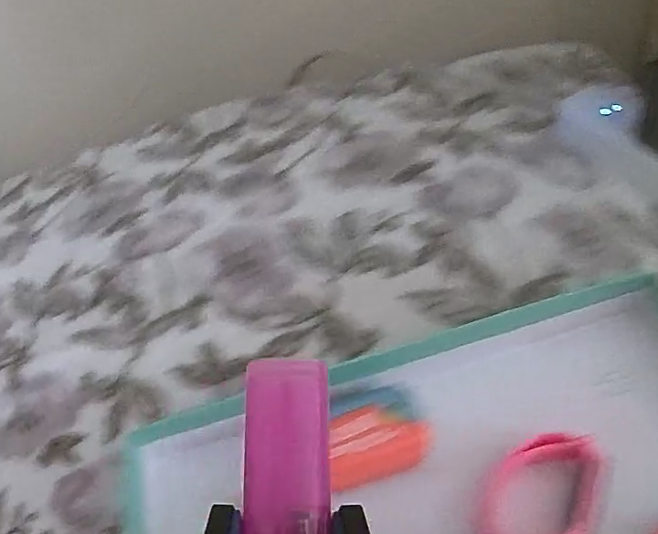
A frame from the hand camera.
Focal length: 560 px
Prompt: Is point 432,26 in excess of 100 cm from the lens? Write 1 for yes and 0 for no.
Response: 0

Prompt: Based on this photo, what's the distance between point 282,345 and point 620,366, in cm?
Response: ~18.3 cm

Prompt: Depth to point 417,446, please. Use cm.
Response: Around 23.6 cm.

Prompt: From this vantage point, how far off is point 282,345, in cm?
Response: 30.8 cm from the camera.

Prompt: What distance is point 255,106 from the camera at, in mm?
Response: 473 mm.

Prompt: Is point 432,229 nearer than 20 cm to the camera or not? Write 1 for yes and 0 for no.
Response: 0

